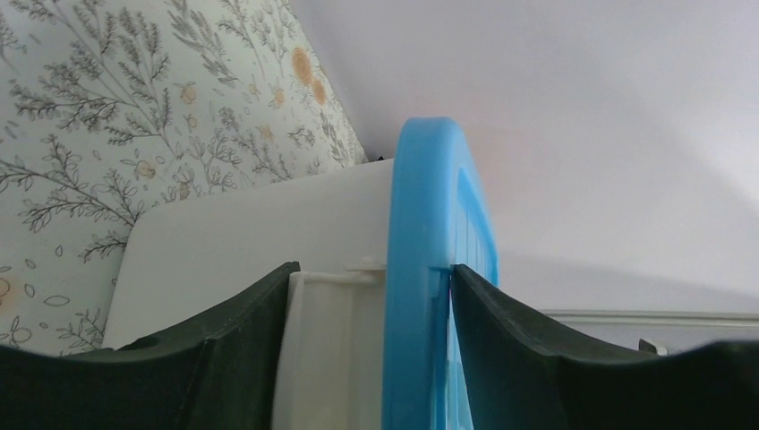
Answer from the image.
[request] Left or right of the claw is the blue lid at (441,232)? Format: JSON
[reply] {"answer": "right"}
